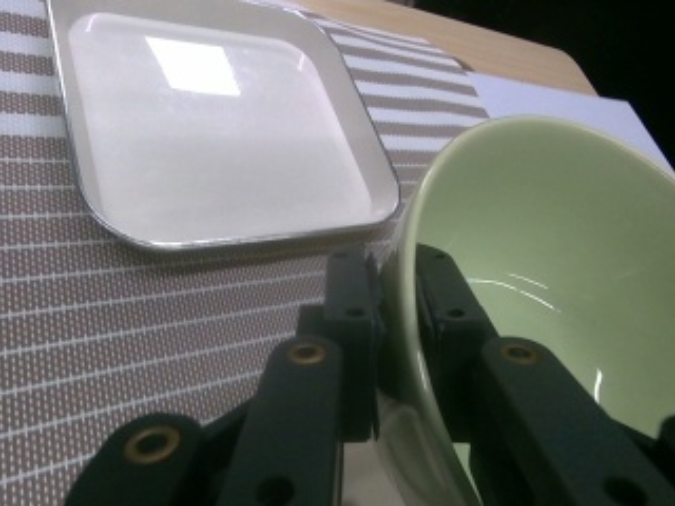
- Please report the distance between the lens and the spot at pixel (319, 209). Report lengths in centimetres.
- 23.6 centimetres
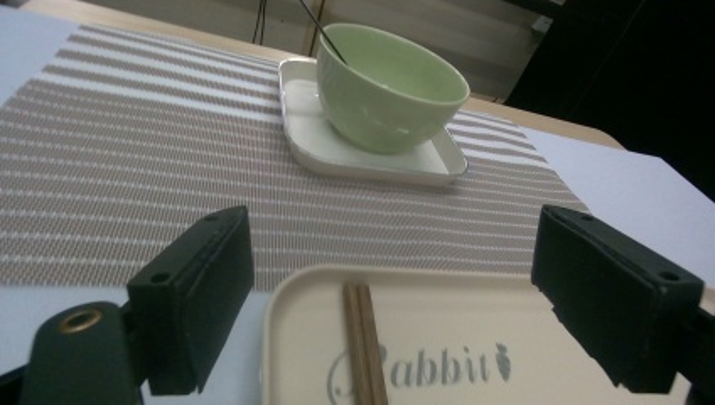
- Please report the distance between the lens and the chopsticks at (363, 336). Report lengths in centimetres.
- 17.3 centimetres
